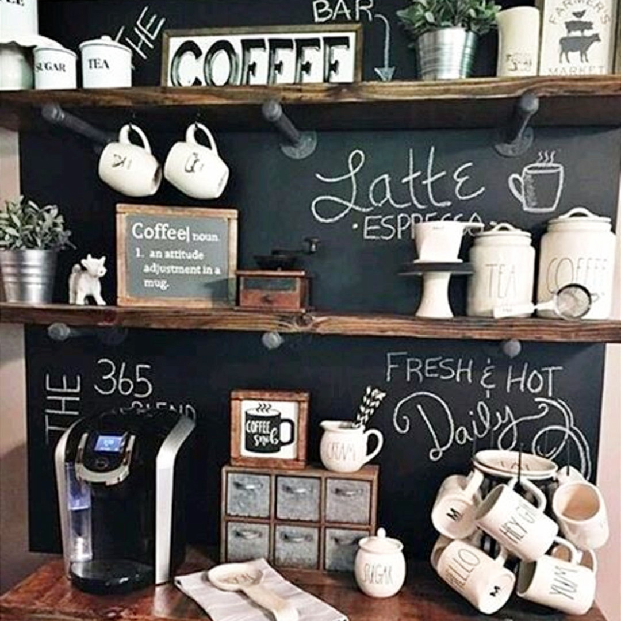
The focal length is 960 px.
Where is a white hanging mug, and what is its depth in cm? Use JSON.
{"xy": [517, 520], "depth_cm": 160.0}
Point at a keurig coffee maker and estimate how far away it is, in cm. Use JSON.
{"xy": [123, 498], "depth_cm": 171.2}
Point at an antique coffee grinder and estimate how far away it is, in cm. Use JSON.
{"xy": [277, 280], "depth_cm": 170.3}
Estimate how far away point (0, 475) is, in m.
1.975
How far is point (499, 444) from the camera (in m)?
1.827
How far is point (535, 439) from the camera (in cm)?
181.5
